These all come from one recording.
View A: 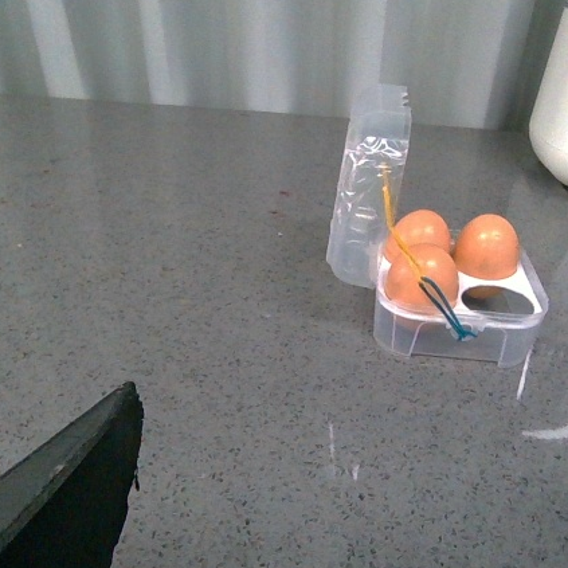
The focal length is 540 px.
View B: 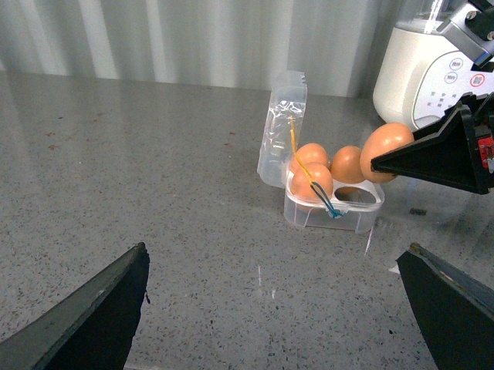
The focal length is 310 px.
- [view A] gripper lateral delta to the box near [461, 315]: right 7.4 cm
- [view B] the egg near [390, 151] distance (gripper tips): 19.8 cm
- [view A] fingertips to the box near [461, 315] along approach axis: 17.2 cm
